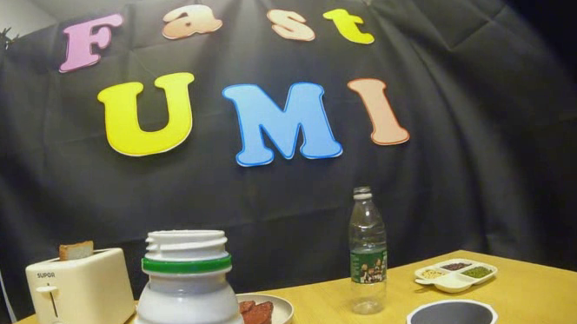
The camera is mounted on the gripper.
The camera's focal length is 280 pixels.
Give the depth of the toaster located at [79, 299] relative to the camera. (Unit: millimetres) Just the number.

272

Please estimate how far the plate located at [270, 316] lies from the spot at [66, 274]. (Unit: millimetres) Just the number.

314

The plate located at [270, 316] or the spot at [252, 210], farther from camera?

spot at [252, 210]

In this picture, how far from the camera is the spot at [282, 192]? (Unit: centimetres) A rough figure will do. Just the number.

81

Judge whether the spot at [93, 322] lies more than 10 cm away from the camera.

yep

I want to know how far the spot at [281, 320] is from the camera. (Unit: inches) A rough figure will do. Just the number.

14

